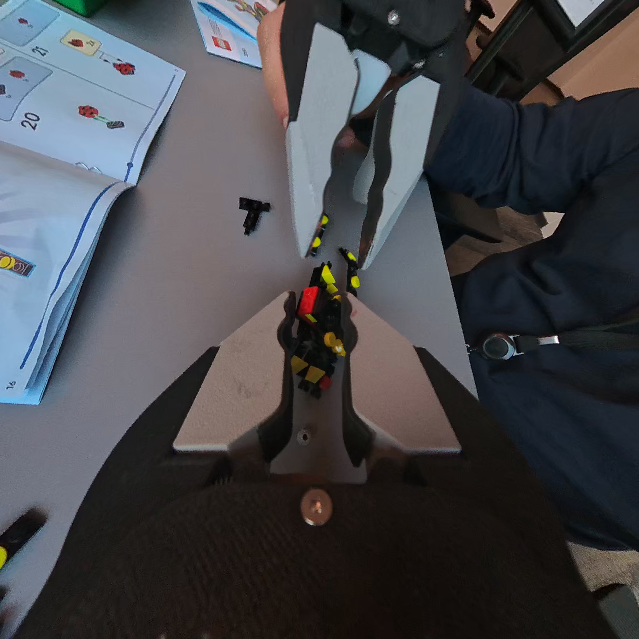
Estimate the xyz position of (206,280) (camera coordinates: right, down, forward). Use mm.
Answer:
(-69, -23, 162)

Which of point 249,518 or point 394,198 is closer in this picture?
point 249,518

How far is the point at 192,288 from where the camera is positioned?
0.16m

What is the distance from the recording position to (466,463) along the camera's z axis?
61mm

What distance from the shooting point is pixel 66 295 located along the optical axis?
120mm

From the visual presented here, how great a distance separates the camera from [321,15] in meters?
0.12

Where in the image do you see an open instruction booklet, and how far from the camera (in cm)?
(69, 145), 15.5 cm

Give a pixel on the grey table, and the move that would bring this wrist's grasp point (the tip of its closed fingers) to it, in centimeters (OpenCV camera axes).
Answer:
[179,294], offset (-7.9, 0.0, 0.1)

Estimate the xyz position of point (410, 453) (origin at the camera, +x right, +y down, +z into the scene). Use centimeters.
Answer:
(2.1, 3.1, 6.3)

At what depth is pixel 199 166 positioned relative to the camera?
0.19m

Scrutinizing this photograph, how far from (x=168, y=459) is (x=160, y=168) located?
190 millimetres

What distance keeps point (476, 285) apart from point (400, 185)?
0.24m

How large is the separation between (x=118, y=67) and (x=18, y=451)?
25.2cm

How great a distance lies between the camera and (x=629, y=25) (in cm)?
300.5

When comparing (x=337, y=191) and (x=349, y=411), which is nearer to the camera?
(x=349, y=411)

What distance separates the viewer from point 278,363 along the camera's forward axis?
8.8cm

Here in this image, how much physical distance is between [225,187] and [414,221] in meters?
0.19

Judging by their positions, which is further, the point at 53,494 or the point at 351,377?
the point at 53,494

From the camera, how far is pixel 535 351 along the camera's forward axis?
10.19 inches
